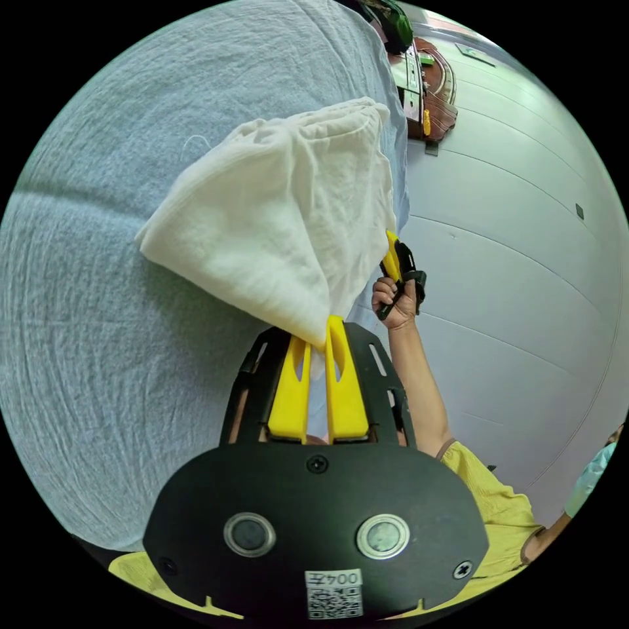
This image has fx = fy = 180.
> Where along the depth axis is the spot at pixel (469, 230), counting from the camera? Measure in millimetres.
973 millimetres, roughly.
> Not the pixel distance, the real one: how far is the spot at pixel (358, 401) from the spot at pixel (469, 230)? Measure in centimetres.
Roughly 158.1 centimetres in a straight line.
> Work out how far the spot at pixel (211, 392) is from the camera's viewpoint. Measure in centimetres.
The depth is 14.3 centimetres.
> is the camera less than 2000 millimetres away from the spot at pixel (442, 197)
yes
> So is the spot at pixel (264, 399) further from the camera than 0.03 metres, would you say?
yes
